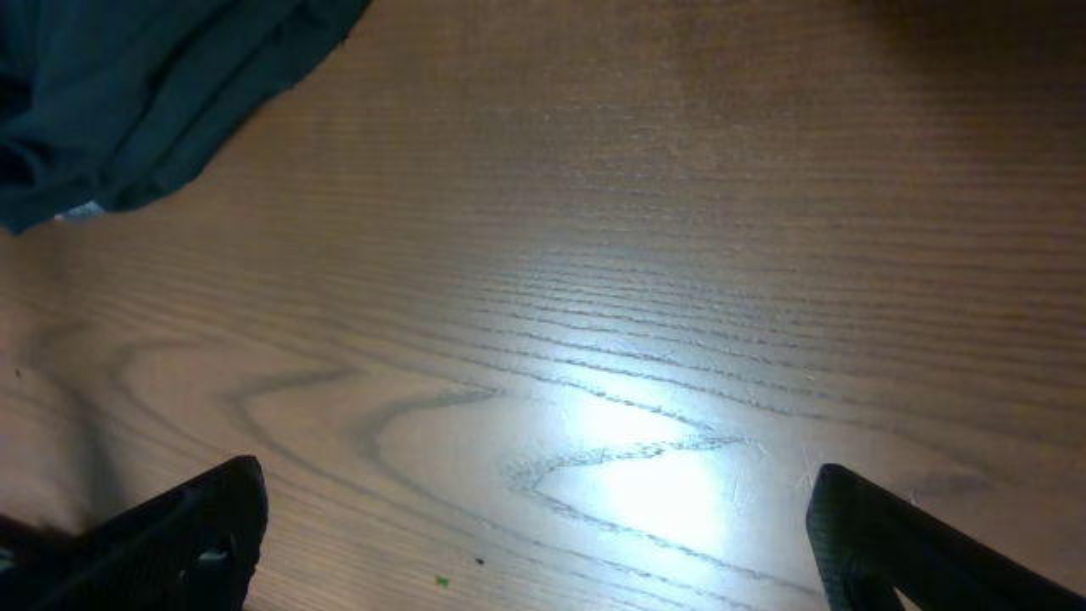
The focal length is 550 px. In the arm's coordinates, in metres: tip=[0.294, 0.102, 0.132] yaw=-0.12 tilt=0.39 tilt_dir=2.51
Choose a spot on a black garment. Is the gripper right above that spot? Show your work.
Black garment: pixel (138, 77)
Spot straight below the gripper: (659, 310)
Gap right in the picture ≈ -0.273 m
Gap up in the picture ≈ 0.102 m
Picture right, in the arm's axes = (cos(yaw), sin(yaw)) = (cos(-0.12), sin(-0.12)) = (0.993, -0.120)
Picture up, in the arm's axes = (-sin(yaw), cos(yaw)) = (0.120, 0.993)
Move = gap right × picture right + gap up × picture up = -0.273 × (0.993, -0.120) + 0.102 × (0.120, 0.993) = (-0.259, 0.134) m
New position = tip + move = (0.294, 0.102) + (-0.259, 0.134) = (0.035, 0.236) m
Distance to move = √((-0.259)² + 0.134²) = 0.292 m
Lined up (within 0.02 m)? 0.292 ≥ 0.02, so no
